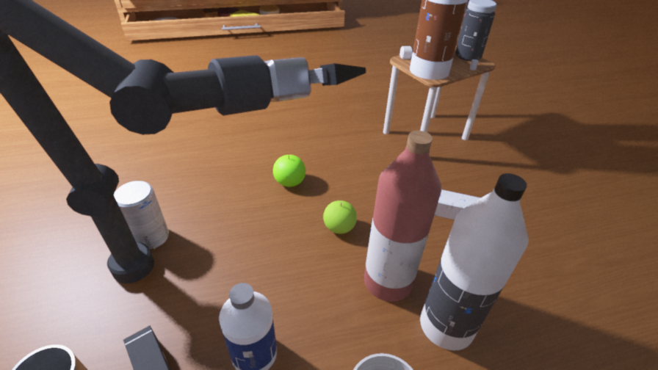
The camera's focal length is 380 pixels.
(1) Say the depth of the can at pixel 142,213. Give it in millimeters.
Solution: 666 millimeters
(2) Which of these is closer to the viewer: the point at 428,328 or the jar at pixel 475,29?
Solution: The point at 428,328
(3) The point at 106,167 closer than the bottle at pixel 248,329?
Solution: No
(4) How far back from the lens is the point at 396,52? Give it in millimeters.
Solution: 1467 millimeters
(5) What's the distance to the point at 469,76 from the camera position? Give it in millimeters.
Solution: 863 millimeters
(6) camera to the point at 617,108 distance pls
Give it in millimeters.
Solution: 1189 millimeters
